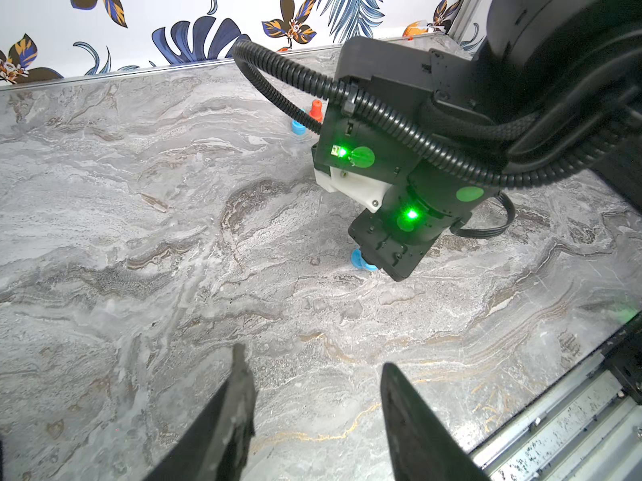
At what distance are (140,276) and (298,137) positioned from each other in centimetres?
31.7

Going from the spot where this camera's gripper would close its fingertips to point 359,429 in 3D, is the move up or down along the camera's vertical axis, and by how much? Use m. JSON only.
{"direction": "down", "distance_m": 0.139}

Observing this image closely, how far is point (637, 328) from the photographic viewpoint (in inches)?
15.43

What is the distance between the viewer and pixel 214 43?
556 millimetres

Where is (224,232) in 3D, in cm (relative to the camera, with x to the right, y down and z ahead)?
(-13.5, -1.2, 37.3)

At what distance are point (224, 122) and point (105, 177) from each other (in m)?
0.20

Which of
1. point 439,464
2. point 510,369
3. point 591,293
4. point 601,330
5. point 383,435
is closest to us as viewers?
point 439,464

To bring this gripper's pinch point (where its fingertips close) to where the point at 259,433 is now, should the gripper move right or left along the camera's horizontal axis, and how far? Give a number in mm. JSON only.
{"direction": "left", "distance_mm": 60}

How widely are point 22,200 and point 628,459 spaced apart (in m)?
0.79

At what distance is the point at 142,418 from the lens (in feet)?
0.89

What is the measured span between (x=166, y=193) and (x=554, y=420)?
56.0 centimetres

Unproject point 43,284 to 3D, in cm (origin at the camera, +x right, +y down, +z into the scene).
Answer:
(-32.3, 4.8, 31.1)

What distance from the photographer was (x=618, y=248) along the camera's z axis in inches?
17.91

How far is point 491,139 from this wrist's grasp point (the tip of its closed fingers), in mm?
133

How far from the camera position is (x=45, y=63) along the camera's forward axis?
0.46 meters

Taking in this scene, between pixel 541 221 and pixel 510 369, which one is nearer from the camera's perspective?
pixel 510 369

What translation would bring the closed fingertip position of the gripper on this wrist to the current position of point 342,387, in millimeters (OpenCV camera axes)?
(25, 106, 210)

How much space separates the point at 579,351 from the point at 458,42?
0.83 meters

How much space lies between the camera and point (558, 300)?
39.6 cm

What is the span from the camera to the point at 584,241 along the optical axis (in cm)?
45.3

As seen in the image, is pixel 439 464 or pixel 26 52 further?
pixel 26 52

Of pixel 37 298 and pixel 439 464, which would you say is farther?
pixel 37 298

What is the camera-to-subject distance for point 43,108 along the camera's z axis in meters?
0.43

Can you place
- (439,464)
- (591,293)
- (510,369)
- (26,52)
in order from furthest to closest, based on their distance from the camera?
(26,52) > (591,293) > (510,369) > (439,464)

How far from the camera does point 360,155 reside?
16.5cm

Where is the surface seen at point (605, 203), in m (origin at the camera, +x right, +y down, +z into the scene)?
(0.524, -0.065, 0.502)

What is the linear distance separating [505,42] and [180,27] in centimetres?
61.0
